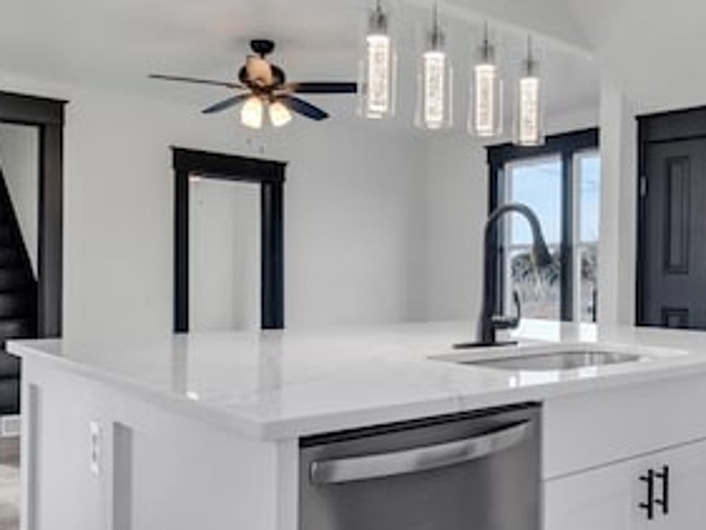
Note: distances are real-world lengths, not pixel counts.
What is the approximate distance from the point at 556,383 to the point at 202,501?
0.73 m

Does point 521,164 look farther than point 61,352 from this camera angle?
Yes

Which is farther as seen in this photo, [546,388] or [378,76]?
[378,76]

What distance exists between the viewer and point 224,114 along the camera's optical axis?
6.41 m

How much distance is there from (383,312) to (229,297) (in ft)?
5.27

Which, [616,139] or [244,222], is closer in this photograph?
[616,139]

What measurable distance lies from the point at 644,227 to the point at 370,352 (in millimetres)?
2954

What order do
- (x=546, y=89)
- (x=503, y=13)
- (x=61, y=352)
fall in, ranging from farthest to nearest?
(x=546, y=89), (x=503, y=13), (x=61, y=352)

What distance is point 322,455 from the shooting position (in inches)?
47.8

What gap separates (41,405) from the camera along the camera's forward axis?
1.98 meters

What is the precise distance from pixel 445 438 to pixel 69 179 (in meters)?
4.99

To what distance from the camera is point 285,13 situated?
14.1 ft

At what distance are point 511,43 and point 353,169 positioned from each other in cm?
314

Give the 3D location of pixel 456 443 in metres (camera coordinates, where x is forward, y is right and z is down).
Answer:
(1.35, 0.19, 0.32)

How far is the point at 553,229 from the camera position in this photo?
673cm

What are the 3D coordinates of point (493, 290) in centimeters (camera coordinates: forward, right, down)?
(239, 45, 8)

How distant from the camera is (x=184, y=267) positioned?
6.26 m

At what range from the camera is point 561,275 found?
21.8ft

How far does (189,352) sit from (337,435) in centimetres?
83

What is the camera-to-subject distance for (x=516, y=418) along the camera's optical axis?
1.49 meters

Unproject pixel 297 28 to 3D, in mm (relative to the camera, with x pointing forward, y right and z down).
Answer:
(4538, -304, -1360)

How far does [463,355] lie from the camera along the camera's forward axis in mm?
2088

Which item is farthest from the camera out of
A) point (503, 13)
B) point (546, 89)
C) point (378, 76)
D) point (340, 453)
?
point (546, 89)
